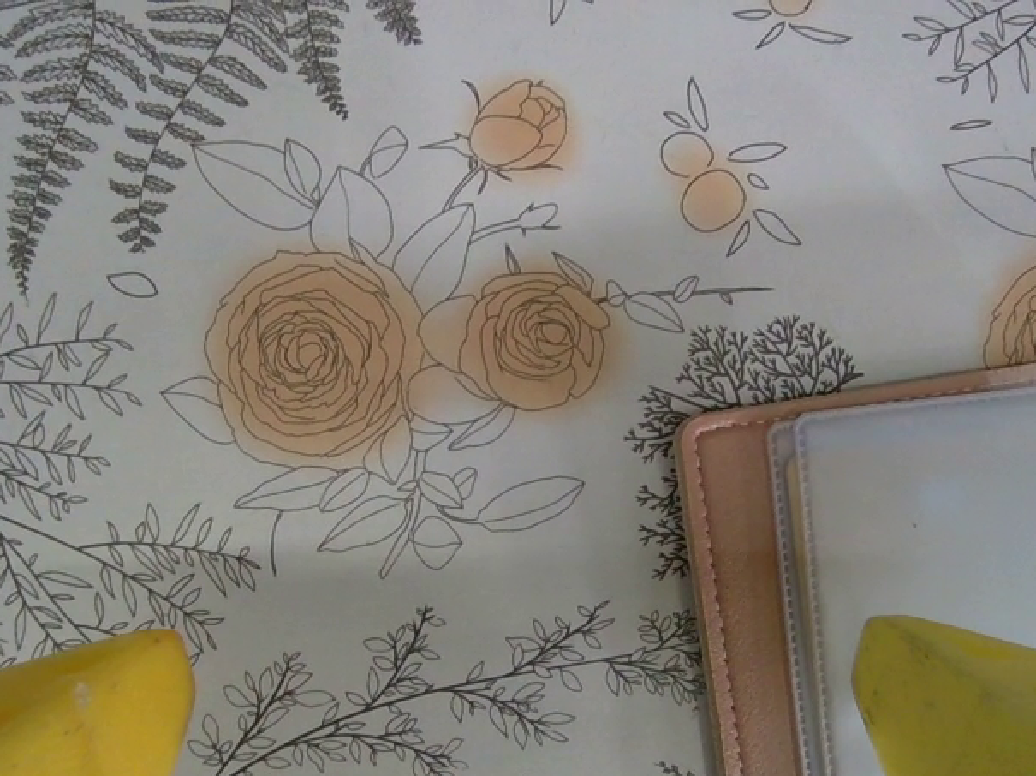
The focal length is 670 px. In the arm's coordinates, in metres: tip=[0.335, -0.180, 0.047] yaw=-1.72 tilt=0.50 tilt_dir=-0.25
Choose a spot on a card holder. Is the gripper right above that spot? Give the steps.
Card holder: at (911, 509)
Going straight down, the gripper lands at: (512, 603)
Offset right in the image ≈ 0.076 m
Offset up in the image ≈ 0.017 m
Image right, in the arm's axes = (cos(yaw), sin(yaw)) = (cos(-1.72), sin(-1.72)) = (-0.149, -0.989)
Image up, in the arm's axes = (-sin(yaw), cos(yaw)) = (0.989, -0.149)
Move = offset right × image right + offset up × image up = 0.076 × (-0.149, -0.989) + 0.017 × (0.989, -0.149) = (0.005, -0.078) m
Target = tip + move = (0.335, -0.180) + (0.005, -0.078) = (0.340, -0.258) m
Distance to move = √(0.005² + (-0.078)²) = 0.078 m
Lined up (within 0.02 m)? 0.078 ≥ 0.02, so no
